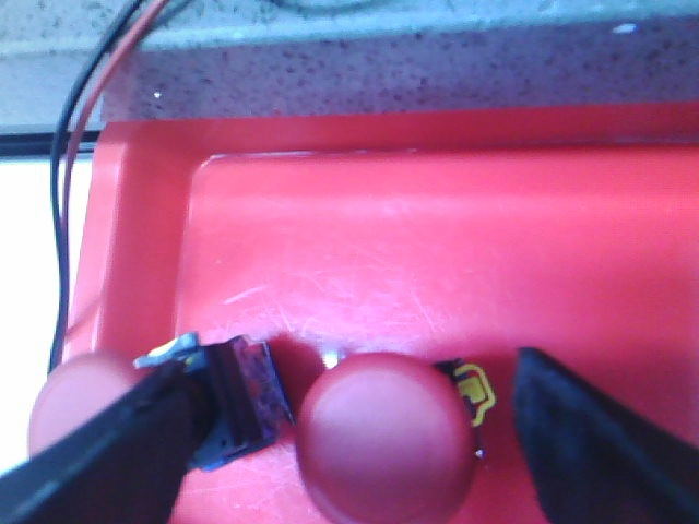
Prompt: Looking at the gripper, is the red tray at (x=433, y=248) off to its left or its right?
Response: right

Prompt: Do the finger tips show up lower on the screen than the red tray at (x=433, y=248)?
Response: yes

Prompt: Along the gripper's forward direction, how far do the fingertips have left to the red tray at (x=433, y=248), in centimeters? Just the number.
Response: 8.3

